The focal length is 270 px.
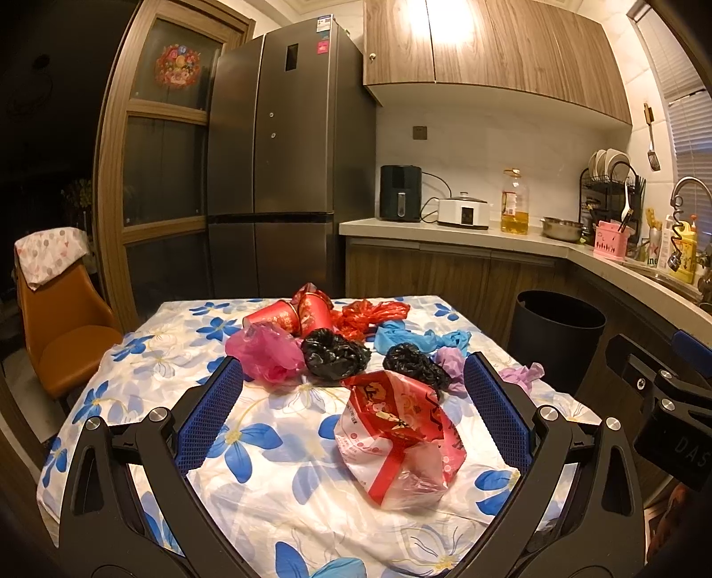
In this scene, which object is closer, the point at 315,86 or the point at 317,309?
the point at 317,309

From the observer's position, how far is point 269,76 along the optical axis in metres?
0.914

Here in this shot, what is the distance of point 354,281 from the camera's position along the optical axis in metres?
1.202

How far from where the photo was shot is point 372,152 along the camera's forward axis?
1.461 metres

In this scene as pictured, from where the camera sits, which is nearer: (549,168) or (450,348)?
(450,348)

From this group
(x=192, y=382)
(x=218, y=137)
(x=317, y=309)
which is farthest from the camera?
(x=218, y=137)

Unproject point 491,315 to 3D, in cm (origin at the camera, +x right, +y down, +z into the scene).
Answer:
(57.8, 13.5, 102.4)

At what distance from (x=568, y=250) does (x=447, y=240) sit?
51.6cm

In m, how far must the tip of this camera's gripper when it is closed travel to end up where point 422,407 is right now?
0.145

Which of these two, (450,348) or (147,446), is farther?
(450,348)

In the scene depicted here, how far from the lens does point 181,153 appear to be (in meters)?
1.089

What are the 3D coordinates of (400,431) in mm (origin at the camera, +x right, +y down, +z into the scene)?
(41, 130, 208)

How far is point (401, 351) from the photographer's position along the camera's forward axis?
331 millimetres

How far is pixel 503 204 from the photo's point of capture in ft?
3.940

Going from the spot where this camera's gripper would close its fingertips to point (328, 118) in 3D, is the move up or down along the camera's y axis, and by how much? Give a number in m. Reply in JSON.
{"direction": "up", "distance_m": 0.673}

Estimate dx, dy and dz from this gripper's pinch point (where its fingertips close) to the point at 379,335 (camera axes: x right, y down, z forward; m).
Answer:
(0.045, 0.054, 0.320)

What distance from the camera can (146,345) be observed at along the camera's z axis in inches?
14.87

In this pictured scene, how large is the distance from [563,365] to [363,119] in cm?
138.1

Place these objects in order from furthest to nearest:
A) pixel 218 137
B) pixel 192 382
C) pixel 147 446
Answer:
1. pixel 218 137
2. pixel 192 382
3. pixel 147 446

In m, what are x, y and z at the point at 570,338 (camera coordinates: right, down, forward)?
(0.385, 0.099, 0.359)

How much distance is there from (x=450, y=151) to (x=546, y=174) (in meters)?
0.619

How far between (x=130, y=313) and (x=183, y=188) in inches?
27.40

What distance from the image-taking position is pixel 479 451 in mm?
241

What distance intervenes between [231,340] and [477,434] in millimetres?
339

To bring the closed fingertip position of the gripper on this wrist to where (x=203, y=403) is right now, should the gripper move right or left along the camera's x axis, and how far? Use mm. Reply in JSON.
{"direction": "left", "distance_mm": 51}

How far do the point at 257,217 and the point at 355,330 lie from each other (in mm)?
882

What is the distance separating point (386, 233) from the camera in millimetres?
1078
